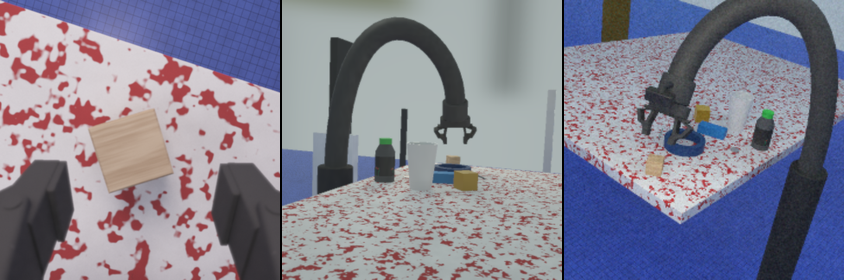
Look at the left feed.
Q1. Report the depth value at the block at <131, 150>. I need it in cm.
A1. 13.5 centimetres.

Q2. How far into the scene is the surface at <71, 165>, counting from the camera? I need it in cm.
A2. 16.9 centimetres.

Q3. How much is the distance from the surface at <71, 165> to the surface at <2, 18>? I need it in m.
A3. 0.095 metres.

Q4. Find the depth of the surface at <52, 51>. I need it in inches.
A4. 6.4 inches.

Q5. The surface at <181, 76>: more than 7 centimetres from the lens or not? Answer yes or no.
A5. Yes.

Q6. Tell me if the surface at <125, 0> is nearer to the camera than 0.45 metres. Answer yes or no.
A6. No.

